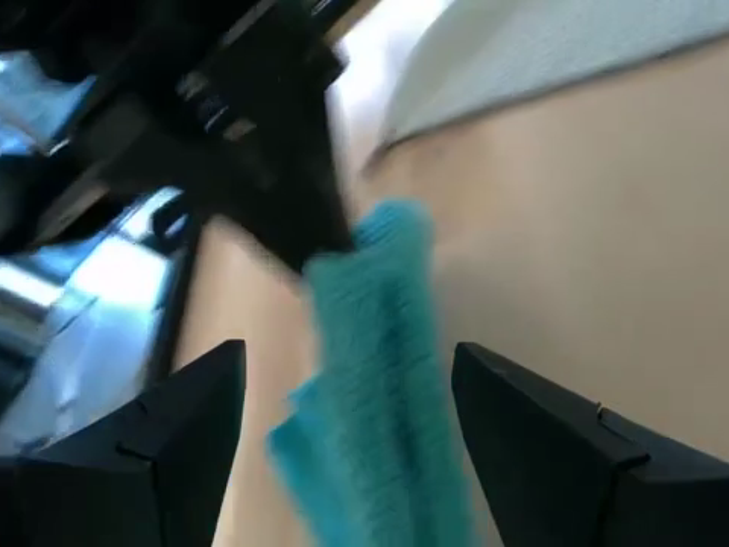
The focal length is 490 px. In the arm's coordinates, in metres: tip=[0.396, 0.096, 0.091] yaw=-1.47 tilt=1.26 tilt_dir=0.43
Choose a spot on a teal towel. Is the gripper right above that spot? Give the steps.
Teal towel: pixel (363, 447)
Going straight down, the gripper lands at: (560, 488)
Offset right in the image ≈ -0.027 m
Offset up in the image ≈ 0.002 m
Image right, in the arm's axes = (cos(yaw), sin(yaw)) = (cos(-1.47), sin(-1.47)) = (0.101, -0.995)
Image up, in the arm's axes = (-sin(yaw), cos(yaw)) = (0.995, 0.101)
Move = offset right × image right + offset up × image up = -0.027 × (0.101, -0.995) + 0.002 × (0.995, 0.101) = (-0.001, 0.027) m
Goal = tip + move = (0.396, 0.096) + (-0.001, 0.027) = (0.395, 0.123) m
Length of the move = √((-0.001)² + 0.027²) = 0.027 m
Lined up (within 0.02 m)? 0.027 ≥ 0.02, so no
